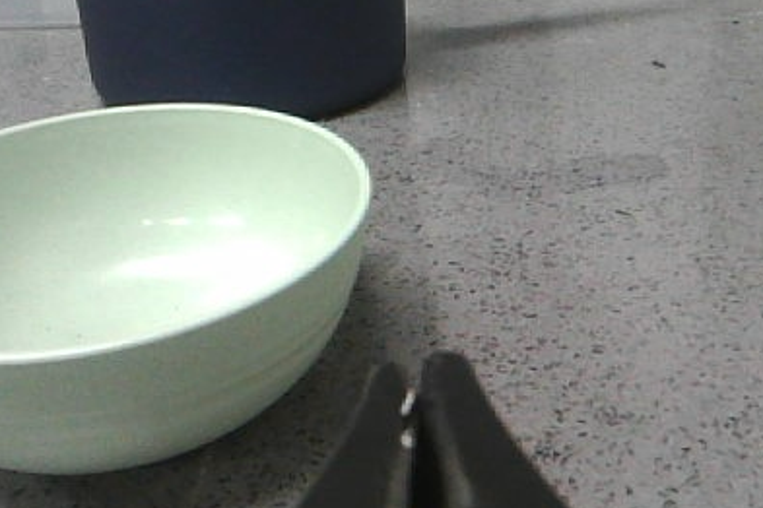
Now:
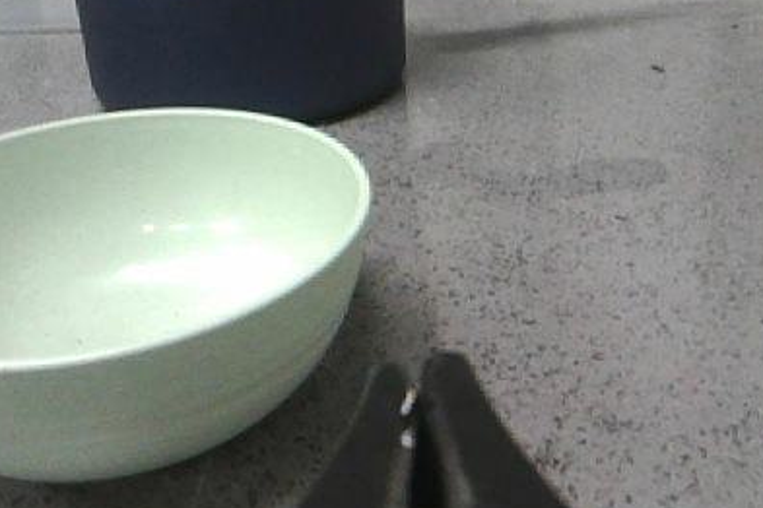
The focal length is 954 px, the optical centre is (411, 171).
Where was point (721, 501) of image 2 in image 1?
[722, 492]
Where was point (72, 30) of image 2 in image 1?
[73, 25]
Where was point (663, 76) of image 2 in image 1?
[663, 72]
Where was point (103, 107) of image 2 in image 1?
[103, 102]
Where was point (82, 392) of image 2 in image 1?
[82, 384]
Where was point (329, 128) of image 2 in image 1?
[329, 123]
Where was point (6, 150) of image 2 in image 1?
[6, 144]
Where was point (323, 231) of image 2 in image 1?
[323, 225]
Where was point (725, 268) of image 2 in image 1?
[725, 262]
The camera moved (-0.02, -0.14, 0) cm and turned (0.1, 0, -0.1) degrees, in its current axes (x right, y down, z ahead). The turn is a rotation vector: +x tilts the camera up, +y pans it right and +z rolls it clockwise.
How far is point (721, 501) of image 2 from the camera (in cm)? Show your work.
Same point in image 1: (722, 492)
Lens distortion: small
Corrected for the turn = (722, 492) rotated by (-0.1, 0, 0.1) degrees = (722, 494)
Disparity in y = 494 - 501 = -7 px, too small to triangulate
Depth ~ 21.9 cm
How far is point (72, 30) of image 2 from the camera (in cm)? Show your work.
Same point in image 1: (73, 25)
Lens distortion: small
Corrected for the turn = (73, 25) rotated by (-0.1, 0, 0.1) degrees = (73, 26)
Disparity in y = 26 - 30 = -4 px, too small to triangulate
Depth ~ 58.8 cm
